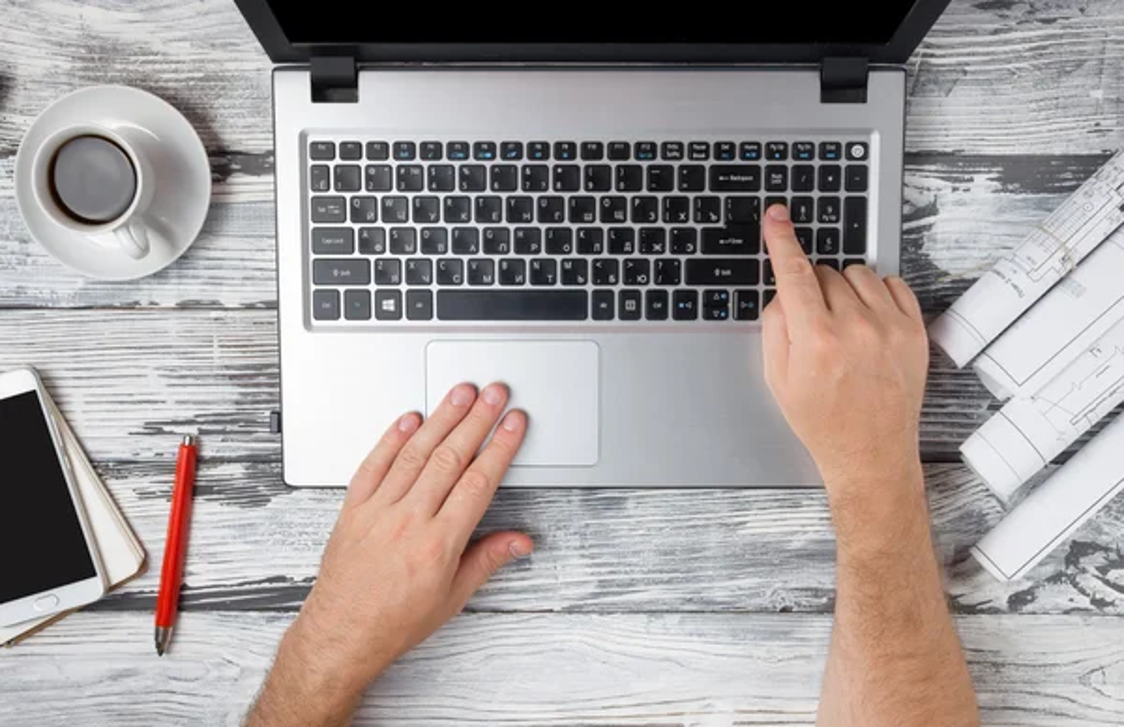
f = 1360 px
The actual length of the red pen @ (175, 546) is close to 14.3 cm.
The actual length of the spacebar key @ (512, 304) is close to 9.1 cm.
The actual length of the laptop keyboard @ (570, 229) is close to 33.1 cm.
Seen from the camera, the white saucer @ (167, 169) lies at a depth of 84.1 cm.
